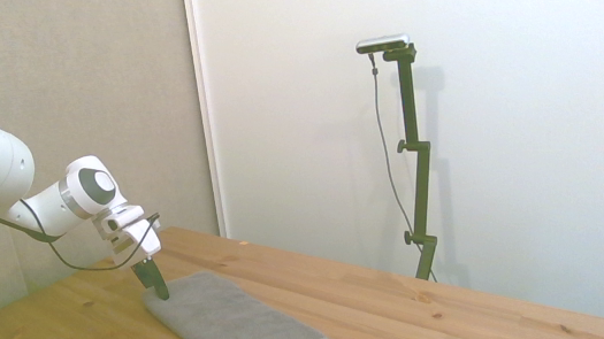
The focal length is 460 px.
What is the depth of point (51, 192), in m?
0.88
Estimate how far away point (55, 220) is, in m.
0.87
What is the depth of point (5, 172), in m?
0.65
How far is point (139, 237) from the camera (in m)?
0.91
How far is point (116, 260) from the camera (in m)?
1.05
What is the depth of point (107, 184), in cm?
91.6
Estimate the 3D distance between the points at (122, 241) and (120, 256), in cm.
5.8
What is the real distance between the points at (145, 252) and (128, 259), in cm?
10.3
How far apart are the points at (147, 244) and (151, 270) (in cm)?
7.9
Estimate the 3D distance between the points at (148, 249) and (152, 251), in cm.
0.9
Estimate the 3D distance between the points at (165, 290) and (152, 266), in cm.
5.9
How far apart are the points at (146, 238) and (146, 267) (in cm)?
7.9
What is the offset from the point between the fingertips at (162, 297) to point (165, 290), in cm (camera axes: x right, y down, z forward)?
0.9, -2.1, -2.4
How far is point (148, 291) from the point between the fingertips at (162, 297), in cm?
3.6
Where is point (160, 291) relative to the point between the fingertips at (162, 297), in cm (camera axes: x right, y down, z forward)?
0.0, -2.0, -3.1
